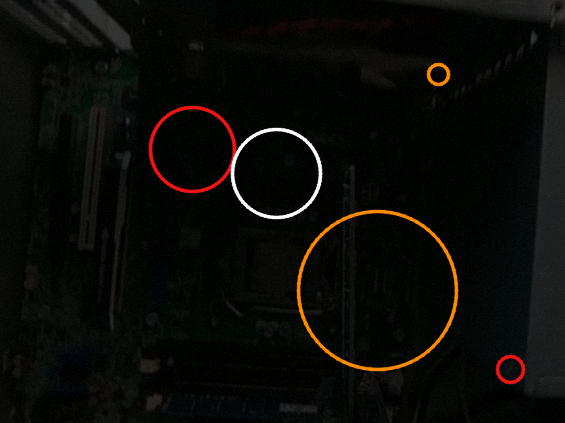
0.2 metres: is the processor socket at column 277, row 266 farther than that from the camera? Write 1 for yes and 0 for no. 1
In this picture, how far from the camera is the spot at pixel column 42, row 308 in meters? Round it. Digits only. 0.33
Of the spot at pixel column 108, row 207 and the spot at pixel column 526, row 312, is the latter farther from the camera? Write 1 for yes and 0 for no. 0
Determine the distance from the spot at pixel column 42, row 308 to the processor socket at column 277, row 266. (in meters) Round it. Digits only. 0.15
